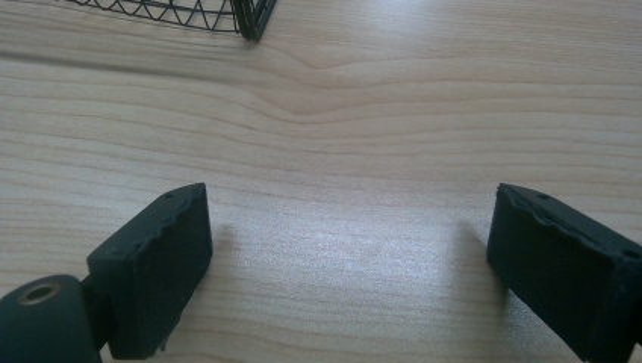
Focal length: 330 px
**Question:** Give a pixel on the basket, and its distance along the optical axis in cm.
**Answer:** (x=252, y=20), 14.0 cm

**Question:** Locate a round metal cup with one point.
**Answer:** not in the image

